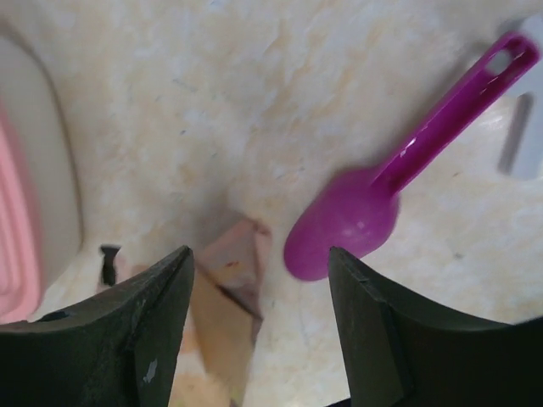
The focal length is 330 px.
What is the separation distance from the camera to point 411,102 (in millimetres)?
233

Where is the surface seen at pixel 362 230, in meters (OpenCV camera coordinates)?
(0.063, 0.017, 0.231)

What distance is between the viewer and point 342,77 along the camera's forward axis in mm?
240

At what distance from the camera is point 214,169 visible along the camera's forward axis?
293mm

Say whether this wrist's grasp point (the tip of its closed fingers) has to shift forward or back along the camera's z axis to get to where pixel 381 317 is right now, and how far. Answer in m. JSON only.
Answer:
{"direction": "back", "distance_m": 0.066}

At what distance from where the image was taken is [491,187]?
237mm

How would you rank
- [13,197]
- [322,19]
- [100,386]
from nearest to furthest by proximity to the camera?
[100,386] < [322,19] < [13,197]

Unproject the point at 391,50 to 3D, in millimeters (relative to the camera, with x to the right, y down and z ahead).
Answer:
(82, -107, 226)

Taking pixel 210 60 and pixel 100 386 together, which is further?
pixel 210 60

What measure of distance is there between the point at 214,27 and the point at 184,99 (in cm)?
6.1

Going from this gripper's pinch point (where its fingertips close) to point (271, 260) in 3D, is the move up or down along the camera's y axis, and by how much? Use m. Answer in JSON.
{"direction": "down", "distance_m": 0.030}

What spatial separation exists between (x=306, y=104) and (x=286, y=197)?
3.04 inches

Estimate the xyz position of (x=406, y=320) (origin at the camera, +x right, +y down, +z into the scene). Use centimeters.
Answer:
(2.8, 2.4, 6.9)

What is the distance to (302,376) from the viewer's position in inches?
13.56

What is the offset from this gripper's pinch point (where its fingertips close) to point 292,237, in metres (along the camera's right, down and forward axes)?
(0.021, 0.007, 0.133)

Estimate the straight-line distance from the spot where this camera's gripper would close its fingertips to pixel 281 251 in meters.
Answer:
0.155

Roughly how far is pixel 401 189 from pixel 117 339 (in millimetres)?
208

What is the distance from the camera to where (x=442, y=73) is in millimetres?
222

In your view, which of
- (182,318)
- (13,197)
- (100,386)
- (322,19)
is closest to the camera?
(100,386)

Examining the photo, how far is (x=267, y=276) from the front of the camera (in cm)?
31.5

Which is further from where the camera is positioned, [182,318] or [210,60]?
[210,60]

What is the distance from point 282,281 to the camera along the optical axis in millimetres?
312

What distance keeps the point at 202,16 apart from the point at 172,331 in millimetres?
235

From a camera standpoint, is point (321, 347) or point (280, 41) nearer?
point (280, 41)

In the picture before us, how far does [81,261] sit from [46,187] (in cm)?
12.7

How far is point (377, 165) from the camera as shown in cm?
24.9

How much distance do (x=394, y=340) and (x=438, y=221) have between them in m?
0.207
